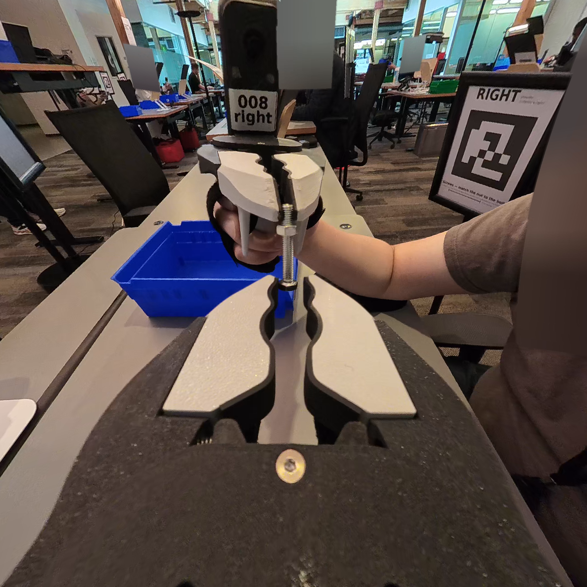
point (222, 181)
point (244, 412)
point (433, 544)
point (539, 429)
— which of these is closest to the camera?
point (433, 544)

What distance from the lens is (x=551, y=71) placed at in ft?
9.399

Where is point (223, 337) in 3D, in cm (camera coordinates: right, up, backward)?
(-2.4, -1.5, -8.5)

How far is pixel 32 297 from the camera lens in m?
1.667

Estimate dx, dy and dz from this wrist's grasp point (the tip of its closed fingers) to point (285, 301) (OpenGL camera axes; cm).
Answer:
(-1.4, -2.2, -27.5)

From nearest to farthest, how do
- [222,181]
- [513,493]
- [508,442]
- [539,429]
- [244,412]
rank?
[244,412] < [222,181] < [513,493] < [539,429] < [508,442]

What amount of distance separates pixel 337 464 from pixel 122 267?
0.487 metres

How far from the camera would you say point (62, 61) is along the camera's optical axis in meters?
2.022

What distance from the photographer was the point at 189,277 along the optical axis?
0.563m

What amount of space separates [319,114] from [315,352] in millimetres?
2196

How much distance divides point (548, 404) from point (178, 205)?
3.710 ft

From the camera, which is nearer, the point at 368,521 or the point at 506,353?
the point at 368,521

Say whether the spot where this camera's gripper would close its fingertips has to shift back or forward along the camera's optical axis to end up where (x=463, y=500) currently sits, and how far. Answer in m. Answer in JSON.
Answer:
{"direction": "back", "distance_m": 0.099}

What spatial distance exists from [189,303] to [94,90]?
378.7cm

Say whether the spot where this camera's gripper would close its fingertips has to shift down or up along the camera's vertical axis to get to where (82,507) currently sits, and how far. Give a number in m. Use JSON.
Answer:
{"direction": "down", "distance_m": 0.048}

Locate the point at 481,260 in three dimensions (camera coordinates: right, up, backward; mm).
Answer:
(240, 42, -315)

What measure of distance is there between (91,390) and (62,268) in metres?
1.959

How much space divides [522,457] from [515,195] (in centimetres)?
56.9

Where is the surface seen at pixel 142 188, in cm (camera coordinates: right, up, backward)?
(-79.5, 55.5, -129.8)

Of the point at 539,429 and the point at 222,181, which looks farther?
the point at 539,429

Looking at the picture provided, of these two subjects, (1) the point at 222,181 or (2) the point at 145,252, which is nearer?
(1) the point at 222,181

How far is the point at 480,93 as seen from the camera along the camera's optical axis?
0.568 m

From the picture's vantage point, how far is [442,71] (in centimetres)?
468.2

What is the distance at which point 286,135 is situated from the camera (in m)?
1.712

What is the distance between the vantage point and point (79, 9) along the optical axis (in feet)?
15.853

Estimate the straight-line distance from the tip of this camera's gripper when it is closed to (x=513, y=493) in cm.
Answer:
33.2

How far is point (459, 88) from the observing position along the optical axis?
1.974 feet
